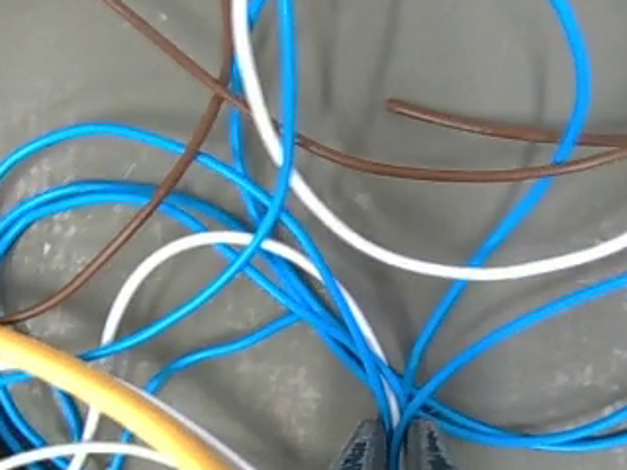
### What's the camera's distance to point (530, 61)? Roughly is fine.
approx. 13 centimeters

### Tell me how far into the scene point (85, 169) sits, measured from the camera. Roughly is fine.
approx. 15 centimeters

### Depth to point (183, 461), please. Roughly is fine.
approx. 14 centimeters

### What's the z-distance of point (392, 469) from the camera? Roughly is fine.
approx. 12 centimeters

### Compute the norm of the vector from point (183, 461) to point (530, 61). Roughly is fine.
approx. 9 centimeters

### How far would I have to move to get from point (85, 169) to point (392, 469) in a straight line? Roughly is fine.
approx. 8 centimeters

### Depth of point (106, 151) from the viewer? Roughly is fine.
approx. 15 centimeters

